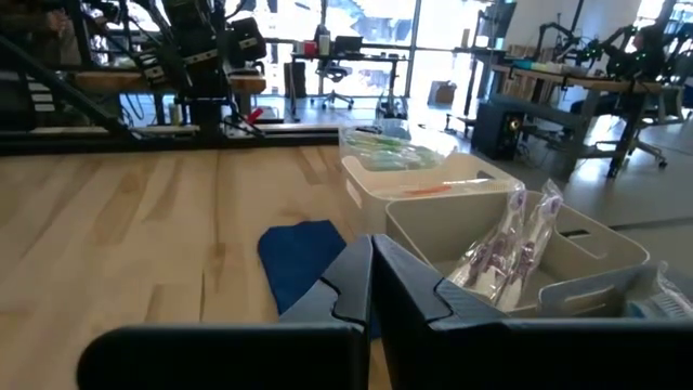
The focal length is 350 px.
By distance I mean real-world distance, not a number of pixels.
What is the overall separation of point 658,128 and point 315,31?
4357 millimetres

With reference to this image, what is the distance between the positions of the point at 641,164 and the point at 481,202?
4.213 m

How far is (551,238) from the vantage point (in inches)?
14.24

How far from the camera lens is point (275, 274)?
1.161ft

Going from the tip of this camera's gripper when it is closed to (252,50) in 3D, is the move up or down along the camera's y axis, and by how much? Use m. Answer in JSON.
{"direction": "up", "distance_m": 0.236}

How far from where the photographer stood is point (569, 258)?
34.7 centimetres

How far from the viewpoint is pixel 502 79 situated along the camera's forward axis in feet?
11.895

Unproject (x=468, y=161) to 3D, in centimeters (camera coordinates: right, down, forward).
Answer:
(17.7, -4.3, 50.5)

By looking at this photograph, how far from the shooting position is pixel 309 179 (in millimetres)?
593

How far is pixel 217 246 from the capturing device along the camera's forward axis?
397mm

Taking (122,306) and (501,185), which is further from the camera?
(501,185)

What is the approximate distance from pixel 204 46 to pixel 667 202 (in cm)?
342.4

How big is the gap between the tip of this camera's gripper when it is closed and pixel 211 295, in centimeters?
26.5

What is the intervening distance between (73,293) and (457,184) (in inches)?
16.06

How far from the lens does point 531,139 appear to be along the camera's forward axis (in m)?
3.486

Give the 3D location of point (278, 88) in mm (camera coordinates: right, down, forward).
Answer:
(-794, -1249, 4251)

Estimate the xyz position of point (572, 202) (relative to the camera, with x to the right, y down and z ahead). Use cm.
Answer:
(167.3, 7.5, 256.8)

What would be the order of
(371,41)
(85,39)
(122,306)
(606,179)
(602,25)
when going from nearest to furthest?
(122,306) < (85,39) < (606,179) < (602,25) < (371,41)

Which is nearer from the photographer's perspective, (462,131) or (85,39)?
(85,39)

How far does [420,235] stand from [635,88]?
3.381 m

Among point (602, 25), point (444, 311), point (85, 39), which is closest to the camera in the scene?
point (444, 311)

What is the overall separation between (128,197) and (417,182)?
406 millimetres

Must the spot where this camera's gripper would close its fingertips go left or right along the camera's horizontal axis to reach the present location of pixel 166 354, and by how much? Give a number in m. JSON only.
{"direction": "left", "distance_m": 0.028}

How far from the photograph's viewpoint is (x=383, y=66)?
4.447m

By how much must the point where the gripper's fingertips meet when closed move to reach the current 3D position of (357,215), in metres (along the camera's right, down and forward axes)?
(0.005, 0.008, 0.299)

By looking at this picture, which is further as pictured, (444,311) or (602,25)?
(602,25)

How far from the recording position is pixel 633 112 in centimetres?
296.5
